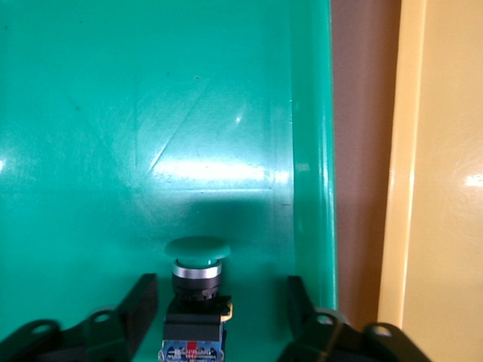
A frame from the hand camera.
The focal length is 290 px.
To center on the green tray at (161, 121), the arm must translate left.
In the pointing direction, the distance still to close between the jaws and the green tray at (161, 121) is 4.4 centimeters.
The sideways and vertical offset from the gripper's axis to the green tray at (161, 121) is 4.4 centimeters to the left and 9.7 centimeters up.
